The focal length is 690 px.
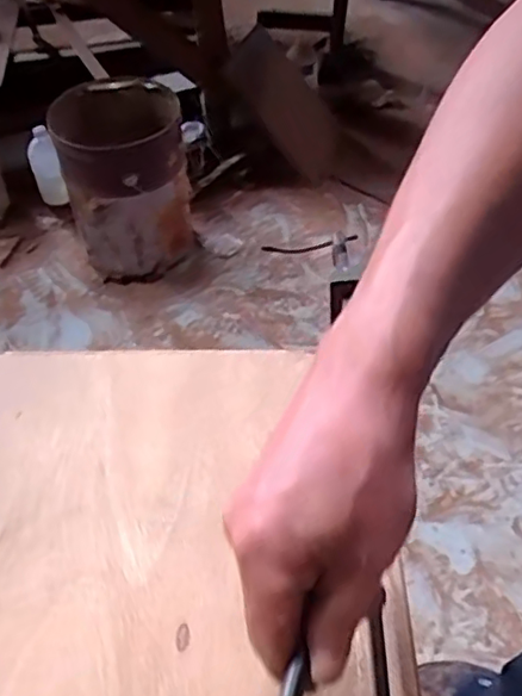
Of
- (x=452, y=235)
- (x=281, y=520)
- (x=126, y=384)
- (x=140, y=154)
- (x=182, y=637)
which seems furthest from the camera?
(x=140, y=154)

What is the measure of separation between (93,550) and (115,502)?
0.113ft

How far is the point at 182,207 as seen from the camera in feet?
5.268

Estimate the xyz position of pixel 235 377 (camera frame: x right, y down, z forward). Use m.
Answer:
(-0.020, 0.022, 0.516)

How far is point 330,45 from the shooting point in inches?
84.63

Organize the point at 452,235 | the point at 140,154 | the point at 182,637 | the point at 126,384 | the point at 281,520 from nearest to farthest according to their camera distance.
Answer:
the point at 281,520
the point at 452,235
the point at 182,637
the point at 126,384
the point at 140,154

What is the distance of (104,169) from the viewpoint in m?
1.370

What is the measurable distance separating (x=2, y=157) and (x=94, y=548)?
1667mm

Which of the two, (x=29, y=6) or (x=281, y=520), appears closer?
(x=281, y=520)

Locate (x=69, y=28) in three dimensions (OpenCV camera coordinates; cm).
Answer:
(-54.6, -91.2, 194.6)

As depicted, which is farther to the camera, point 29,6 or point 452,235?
point 29,6

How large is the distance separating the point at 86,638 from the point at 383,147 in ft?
5.972

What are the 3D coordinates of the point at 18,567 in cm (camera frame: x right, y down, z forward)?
(-14.9, 13.5, 41.5)

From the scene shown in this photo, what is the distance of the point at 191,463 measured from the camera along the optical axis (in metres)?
0.467

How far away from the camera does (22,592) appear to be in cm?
40.3

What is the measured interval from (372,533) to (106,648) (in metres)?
0.198

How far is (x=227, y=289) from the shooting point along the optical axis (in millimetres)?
1590

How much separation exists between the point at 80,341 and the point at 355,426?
1.302m

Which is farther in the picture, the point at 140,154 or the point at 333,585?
the point at 140,154

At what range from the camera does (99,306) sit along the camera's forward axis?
1.546 m

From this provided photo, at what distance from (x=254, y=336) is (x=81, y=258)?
47.6 centimetres

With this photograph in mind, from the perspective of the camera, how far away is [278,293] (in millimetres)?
1594

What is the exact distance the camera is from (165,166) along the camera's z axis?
145.3 cm
